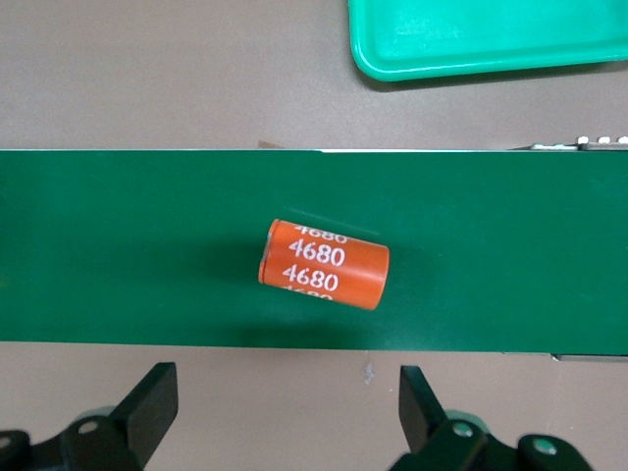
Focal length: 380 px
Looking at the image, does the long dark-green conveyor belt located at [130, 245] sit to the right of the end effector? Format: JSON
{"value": false}
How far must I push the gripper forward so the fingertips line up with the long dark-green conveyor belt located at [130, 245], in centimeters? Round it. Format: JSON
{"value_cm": 12}
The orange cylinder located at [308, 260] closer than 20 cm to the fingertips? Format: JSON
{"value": true}
